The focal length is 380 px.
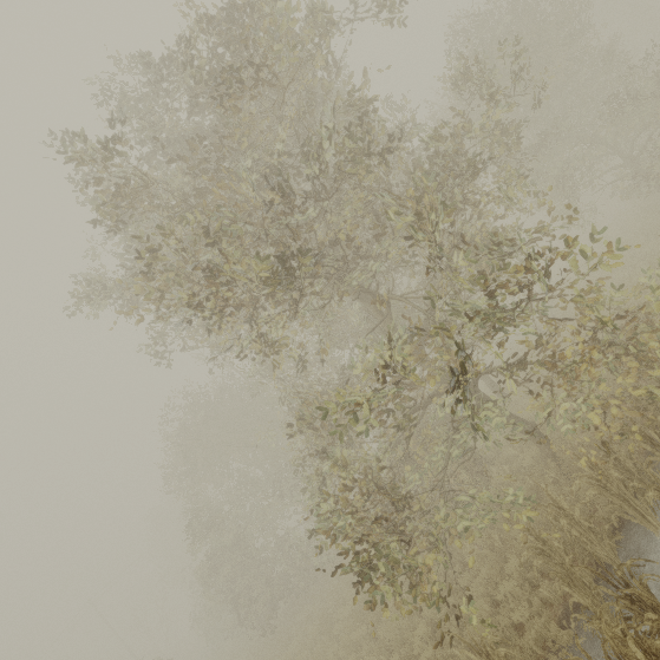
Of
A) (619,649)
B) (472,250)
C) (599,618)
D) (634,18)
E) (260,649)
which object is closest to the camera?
(619,649)

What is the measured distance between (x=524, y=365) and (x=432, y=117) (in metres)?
16.5

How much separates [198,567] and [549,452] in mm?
18959

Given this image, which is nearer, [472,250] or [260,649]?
[472,250]

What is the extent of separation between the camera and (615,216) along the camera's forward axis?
21620 mm

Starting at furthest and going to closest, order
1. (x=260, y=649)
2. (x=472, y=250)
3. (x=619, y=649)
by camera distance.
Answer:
1. (x=260, y=649)
2. (x=472, y=250)
3. (x=619, y=649)

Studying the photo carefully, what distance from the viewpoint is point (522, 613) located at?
729 centimetres

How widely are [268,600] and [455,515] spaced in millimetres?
17577

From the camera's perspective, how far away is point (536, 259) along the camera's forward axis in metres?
4.44

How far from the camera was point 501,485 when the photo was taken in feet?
33.9

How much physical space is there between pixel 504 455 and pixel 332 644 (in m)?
8.47

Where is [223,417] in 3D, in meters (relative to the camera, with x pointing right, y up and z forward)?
(-6.01, -4.91, 21.77)

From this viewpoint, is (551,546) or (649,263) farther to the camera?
(649,263)

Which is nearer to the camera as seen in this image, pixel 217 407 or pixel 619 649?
pixel 619 649

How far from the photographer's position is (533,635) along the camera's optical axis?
6602 mm

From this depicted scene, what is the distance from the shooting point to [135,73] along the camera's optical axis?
31.9 feet

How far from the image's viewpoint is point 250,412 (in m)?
19.8

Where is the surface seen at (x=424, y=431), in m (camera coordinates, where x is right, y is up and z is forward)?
(1.89, -2.01, 7.58)

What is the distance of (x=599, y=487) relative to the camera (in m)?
6.35

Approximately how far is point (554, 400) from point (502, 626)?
14.2 ft

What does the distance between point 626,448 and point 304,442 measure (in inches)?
333

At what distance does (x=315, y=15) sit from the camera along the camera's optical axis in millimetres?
6995

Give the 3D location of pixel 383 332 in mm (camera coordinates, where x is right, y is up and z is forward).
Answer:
(1551, -48, 10955)
